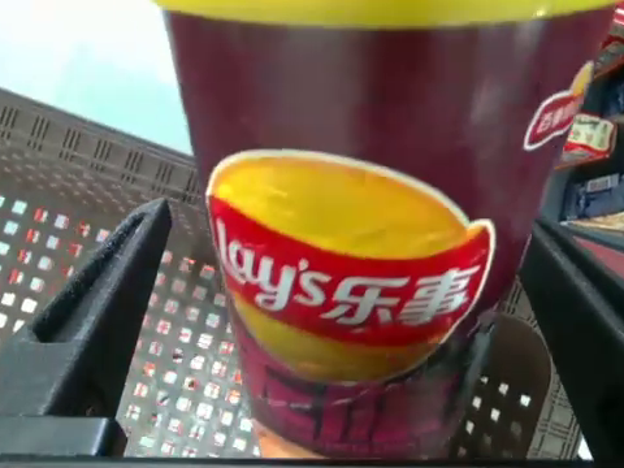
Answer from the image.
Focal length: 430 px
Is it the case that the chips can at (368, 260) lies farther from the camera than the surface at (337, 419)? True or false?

False.

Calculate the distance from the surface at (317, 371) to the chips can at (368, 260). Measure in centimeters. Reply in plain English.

Straight-line distance, the surface at (317, 371) to the chips can at (368, 260): 2.9 centimetres.

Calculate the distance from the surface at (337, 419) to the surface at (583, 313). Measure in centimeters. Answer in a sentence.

Measured in 3D, the distance from the surface at (337, 419) to the surface at (583, 313) is 5.6 centimetres.

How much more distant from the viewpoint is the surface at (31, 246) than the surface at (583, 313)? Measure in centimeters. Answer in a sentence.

From the camera, the surface at (31, 246) is more distant than the surface at (583, 313) by 12.0 centimetres.

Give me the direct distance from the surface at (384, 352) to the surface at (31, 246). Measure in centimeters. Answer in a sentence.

From the surface at (384, 352) to the surface at (31, 246) it is 20.5 centimetres.

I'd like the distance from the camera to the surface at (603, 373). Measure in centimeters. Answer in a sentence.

The z-distance from the camera to the surface at (603, 373) is 8.3 centimetres.

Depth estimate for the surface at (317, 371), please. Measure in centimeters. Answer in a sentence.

The surface at (317, 371) lies at roughly 8.0 centimetres from the camera.

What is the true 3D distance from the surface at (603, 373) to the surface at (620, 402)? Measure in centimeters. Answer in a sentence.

Measured in 3D, the distance from the surface at (603, 373) to the surface at (620, 402) is 0.6 centimetres.

